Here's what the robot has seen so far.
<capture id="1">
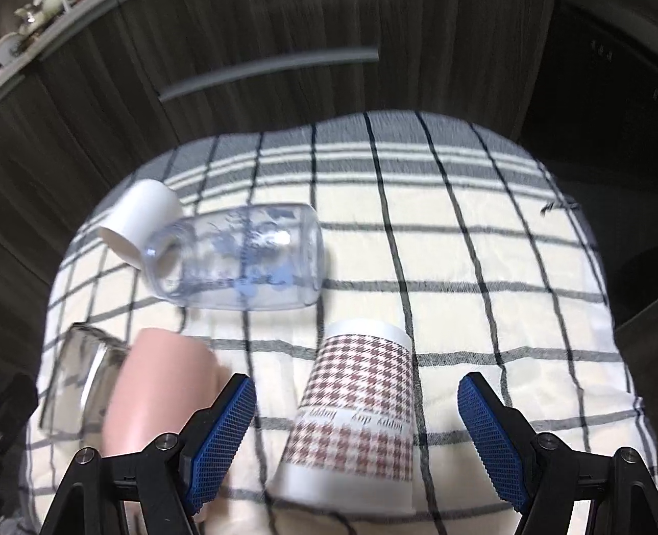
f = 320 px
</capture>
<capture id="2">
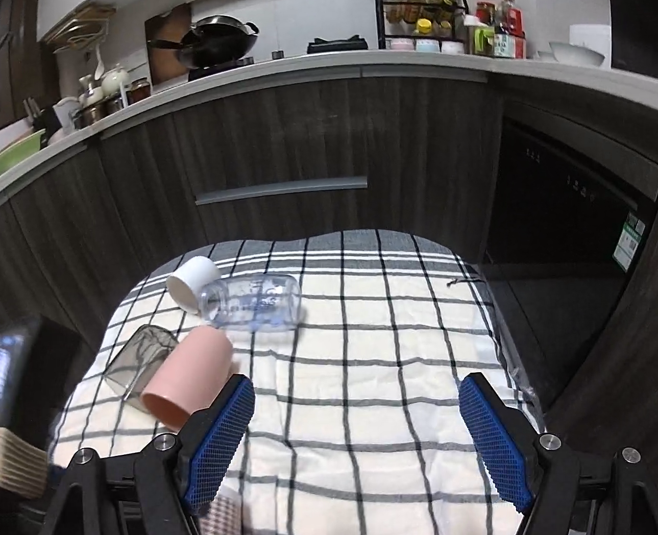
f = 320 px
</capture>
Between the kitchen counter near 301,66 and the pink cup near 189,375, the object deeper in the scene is the kitchen counter.
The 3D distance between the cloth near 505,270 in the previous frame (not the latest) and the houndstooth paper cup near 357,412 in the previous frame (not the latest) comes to 163 millimeters.
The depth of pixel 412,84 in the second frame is 745 millimeters.
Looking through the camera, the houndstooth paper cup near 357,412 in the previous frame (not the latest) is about 122 millimeters away.
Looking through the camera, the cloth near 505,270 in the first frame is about 212 millimeters away.
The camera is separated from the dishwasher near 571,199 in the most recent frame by 459 millimeters.
